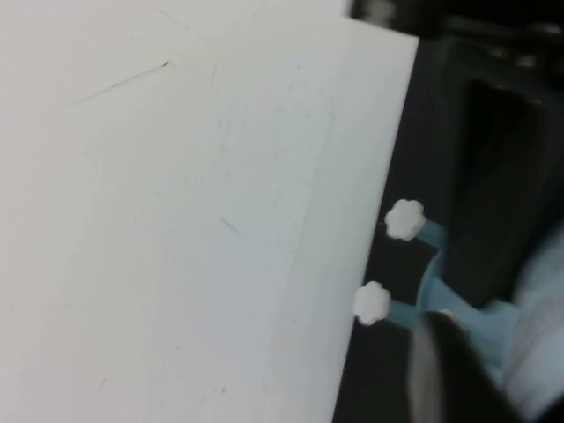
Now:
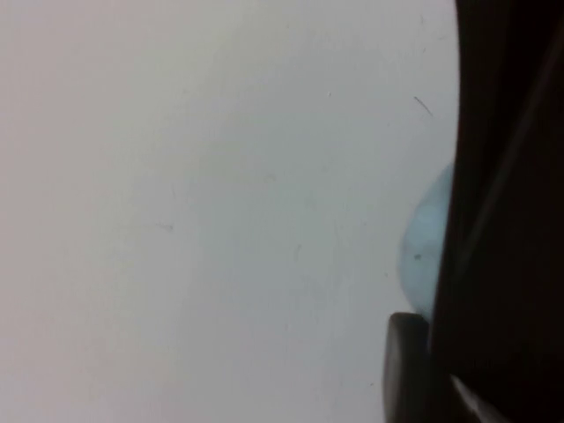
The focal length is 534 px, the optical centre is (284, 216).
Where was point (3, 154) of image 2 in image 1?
out of view
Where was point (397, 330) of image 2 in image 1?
on the gripper
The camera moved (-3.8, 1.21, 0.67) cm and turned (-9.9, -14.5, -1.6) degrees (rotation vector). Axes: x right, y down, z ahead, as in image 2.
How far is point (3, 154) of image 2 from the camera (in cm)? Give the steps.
In image 1: out of view, so can't triangulate
Depth ≈ 33.3 cm
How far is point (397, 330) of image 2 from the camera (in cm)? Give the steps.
In image 1: it moves with the camera, so can't triangulate
Depth ≈ 10.9 cm
